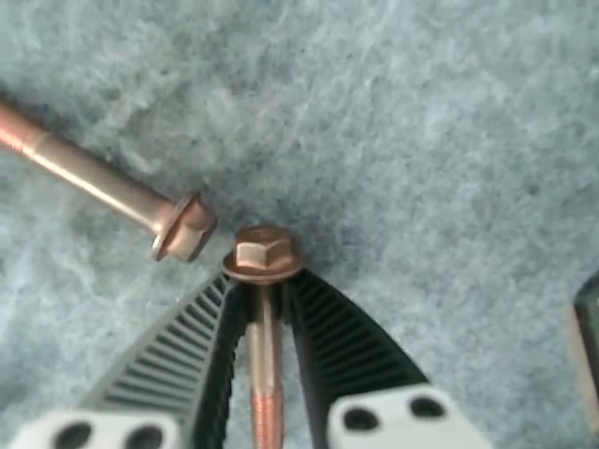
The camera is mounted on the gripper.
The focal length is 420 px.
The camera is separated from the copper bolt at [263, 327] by 111 mm.
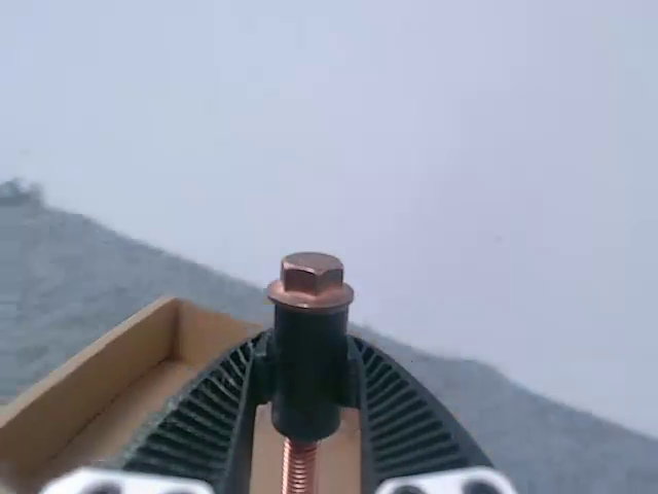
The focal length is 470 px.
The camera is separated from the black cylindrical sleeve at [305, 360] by 115 mm.
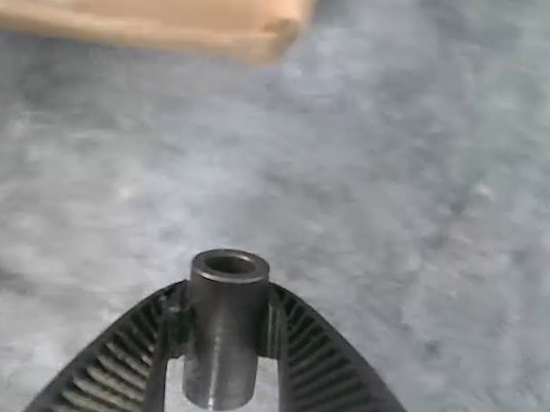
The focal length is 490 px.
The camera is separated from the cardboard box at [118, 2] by 134 mm.
